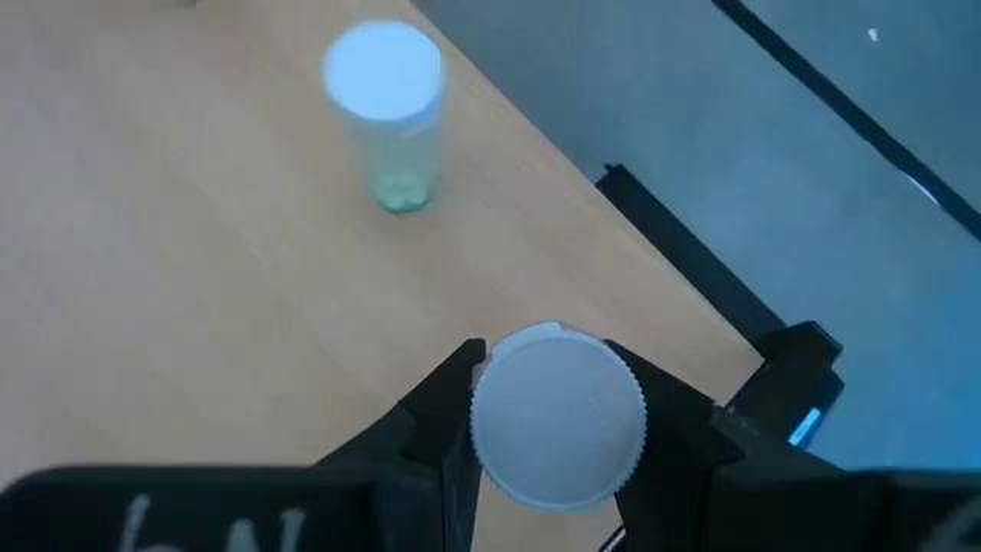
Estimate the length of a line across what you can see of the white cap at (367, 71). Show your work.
Actual size ≈ 2.6 cm
Endpoints: (322, 71), (443, 71)
Apparent size = 443 - 322 = 121 px
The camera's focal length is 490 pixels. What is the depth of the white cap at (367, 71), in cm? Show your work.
Depth = focal length × actual size / apparent size = 490 × 2.6 / 121 = 10.5 cm
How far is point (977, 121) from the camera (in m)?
0.841
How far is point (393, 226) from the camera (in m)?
0.165
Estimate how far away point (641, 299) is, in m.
0.168
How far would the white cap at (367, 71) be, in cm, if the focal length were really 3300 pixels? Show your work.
Depth = focal length × actual size / apparent size = 3300 × 2.6 / 121 = 70.9 cm
